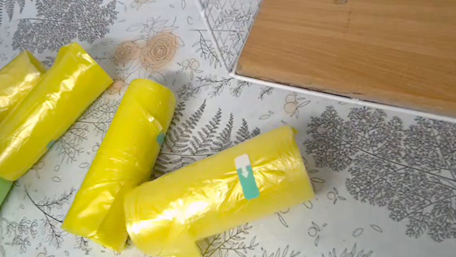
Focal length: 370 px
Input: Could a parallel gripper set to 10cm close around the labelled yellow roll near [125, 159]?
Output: Yes.
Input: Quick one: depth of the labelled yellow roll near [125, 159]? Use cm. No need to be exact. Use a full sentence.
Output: From where the picture was taken, the labelled yellow roll near [125, 159] is about 30cm away.
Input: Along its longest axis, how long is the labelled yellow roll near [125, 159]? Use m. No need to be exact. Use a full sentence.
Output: A ruler laid along the labelled yellow roll near [125, 159] would read about 0.13m.
